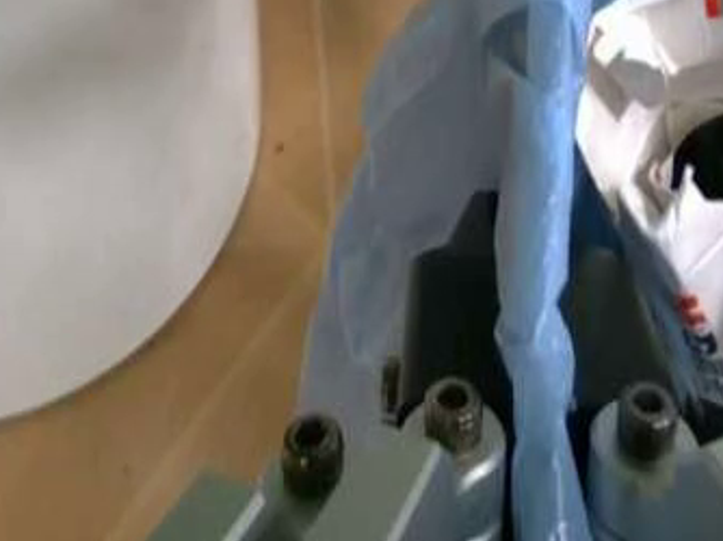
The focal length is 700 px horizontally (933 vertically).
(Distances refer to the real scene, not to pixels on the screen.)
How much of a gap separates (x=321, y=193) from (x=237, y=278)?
74 millimetres

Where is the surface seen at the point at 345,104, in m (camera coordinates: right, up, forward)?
(-0.011, 0.094, 0.531)

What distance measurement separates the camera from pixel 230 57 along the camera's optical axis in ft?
1.267

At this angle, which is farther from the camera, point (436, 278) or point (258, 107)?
point (258, 107)

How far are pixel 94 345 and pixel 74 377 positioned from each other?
0.023 metres

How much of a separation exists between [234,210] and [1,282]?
16.3 centimetres

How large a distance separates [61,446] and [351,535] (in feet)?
1.311

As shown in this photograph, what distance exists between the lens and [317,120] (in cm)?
52.5

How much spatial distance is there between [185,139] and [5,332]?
4.33 inches

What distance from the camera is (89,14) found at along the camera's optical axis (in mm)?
268

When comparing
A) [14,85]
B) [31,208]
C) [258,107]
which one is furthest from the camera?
[258,107]

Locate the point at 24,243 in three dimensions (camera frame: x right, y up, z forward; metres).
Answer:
(-0.144, 0.009, 0.325)

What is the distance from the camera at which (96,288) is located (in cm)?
38.0

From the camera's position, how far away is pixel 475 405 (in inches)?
3.69

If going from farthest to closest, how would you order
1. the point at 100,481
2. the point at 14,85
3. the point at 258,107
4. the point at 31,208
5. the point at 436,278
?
the point at 258,107 → the point at 100,481 → the point at 31,208 → the point at 14,85 → the point at 436,278

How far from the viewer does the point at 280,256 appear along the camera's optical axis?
48.5 cm

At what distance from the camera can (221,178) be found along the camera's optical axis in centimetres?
43.3

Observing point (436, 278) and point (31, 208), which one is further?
point (31, 208)

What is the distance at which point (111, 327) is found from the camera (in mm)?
412

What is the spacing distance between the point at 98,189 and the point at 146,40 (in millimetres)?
61

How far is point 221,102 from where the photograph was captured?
39.0cm

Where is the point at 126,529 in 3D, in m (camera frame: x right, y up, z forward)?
(-0.130, -0.109, 0.420)
